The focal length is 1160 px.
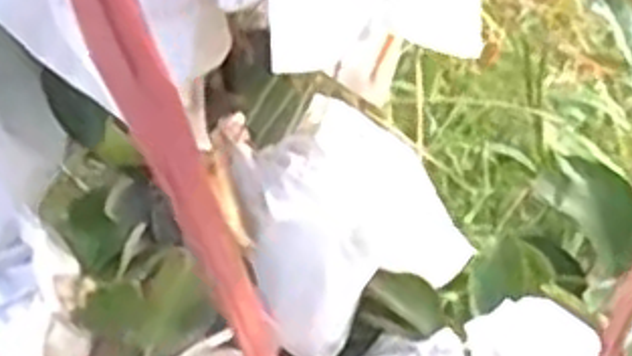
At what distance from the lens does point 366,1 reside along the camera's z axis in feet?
1.343

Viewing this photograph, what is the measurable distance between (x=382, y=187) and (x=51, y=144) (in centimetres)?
16.4

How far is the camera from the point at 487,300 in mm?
612

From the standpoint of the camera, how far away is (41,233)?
0.508 m

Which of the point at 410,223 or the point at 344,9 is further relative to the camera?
the point at 410,223

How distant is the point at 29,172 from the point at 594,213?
0.317 meters

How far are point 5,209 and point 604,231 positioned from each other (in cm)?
33.3

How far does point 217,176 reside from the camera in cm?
56.8

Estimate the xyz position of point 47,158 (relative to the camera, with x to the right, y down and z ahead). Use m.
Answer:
(-0.131, -0.009, 0.562)

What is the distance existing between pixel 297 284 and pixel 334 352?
0.056 meters

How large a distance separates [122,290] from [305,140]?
0.381ft

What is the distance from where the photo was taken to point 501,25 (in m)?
0.626

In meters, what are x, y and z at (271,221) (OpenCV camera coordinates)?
(-0.022, 0.021, 0.561)

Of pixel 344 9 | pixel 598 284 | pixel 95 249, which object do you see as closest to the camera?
pixel 344 9

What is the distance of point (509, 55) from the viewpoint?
0.632 meters

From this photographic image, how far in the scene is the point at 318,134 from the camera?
563 mm

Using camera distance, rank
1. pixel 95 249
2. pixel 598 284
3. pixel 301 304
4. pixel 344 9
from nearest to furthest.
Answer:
pixel 344 9
pixel 95 249
pixel 301 304
pixel 598 284

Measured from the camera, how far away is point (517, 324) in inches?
23.48

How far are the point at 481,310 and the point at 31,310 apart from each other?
236 mm

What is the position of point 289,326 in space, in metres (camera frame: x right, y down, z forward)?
(-0.013, 0.074, 0.582)

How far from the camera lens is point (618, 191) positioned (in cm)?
67.7

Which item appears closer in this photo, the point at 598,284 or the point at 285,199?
the point at 285,199
